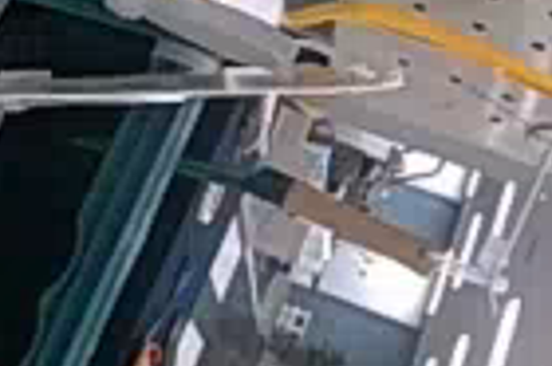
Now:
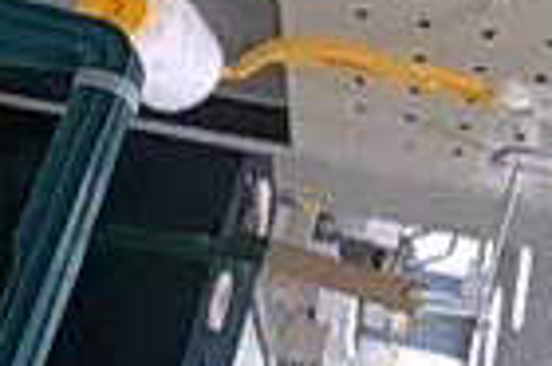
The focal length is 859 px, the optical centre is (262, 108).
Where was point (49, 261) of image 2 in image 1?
[112, 244]
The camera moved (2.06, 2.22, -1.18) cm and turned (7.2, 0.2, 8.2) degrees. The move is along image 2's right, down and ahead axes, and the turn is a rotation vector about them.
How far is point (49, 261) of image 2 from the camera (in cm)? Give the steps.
Match in image 1: (112, 244)
Lens distortion: small
Without the rotation = (112, 244) rotated by (-7.2, -0.2, -8.2) degrees = (134, 378)
Parallax in y = 378 − 261 = 117 px
Pixels from centre = 378 − 108 = 270 px
Depth = (focal length × move down − pixels from centre × move ahead) ÷ parallax = (859 × 2.22 − 270 × (-1.18)) ÷ 117 = (1906.98 − (-318.6)) ÷ 117 = 2225.58 ÷ 117 = 19.0 cm
